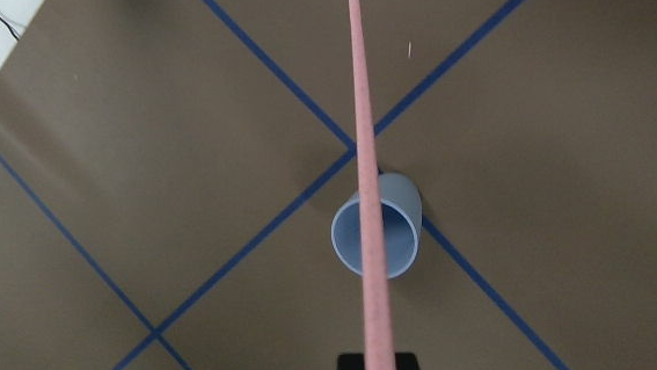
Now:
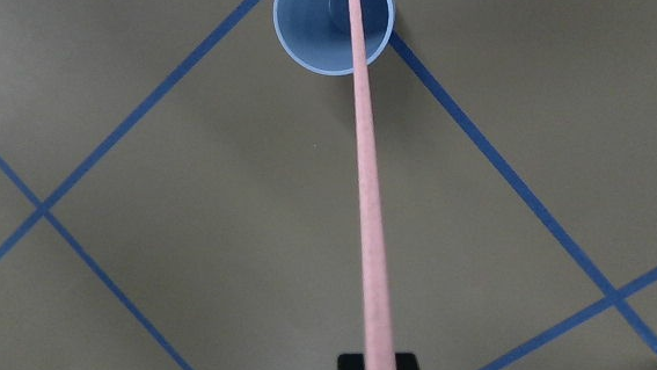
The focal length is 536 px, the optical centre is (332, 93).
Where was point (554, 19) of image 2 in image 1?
[548, 212]
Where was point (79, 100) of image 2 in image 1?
[183, 254]
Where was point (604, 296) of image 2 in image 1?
out of view
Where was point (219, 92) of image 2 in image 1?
[291, 253]
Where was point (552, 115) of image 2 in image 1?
[552, 283]
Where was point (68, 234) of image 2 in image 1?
[176, 354]
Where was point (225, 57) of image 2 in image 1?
[294, 228]
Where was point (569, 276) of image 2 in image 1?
out of view
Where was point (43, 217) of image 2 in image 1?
[156, 339]
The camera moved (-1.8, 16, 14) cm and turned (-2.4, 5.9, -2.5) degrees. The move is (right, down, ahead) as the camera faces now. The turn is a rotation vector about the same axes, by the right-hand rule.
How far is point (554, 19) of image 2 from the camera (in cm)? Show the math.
Same point in image 1: (548, 212)
Lens distortion: small
Corrected for the turn = (548, 212) rotated by (2.4, -5.9, 2.5) degrees = (480, 193)
Shift in y = 193 − 19 = 174 px
Pixels from centre = 193 − 93 = 100 px
Depth = (focal length × move down − pixels from centre × move ahead) ÷ shift = (536 × 16 − 100 × 14) ÷ 174 = (8576 − 1400) ÷ 174 = 7176 ÷ 174 = 41.2 cm
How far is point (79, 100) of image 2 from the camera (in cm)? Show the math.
Same point in image 1: (183, 254)
Lens distortion: small
Corrected for the turn = (183, 254) rotated by (2.4, -5.9, 2.5) degrees = (117, 227)
Shift in y = 227 − 100 = 127 px
Pixels from centre = 227 − 93 = 134 px
Depth = (focal length × move down − pixels from centre × move ahead) ÷ shift = (536 × 16 − 134 × 14) ÷ 127 = (8576 − 1876) ÷ 127 = 6700 ÷ 127 = 52.8 cm
